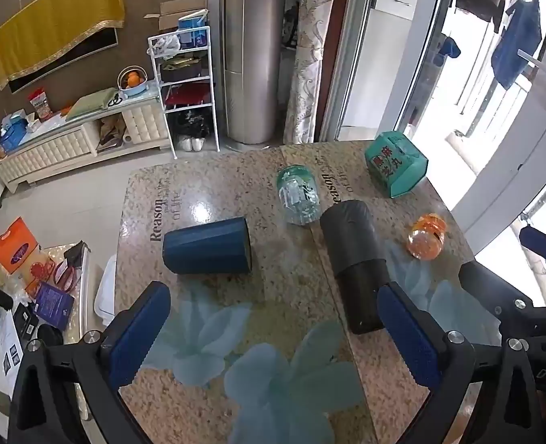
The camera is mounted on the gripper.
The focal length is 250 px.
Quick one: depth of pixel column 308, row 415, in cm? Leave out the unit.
23.4
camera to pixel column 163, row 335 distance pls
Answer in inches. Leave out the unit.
11.1
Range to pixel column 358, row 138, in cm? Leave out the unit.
156.0
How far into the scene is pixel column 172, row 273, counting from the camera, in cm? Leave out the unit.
33.3
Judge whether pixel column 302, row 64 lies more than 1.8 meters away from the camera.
No
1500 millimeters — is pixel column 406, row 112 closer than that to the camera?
Yes
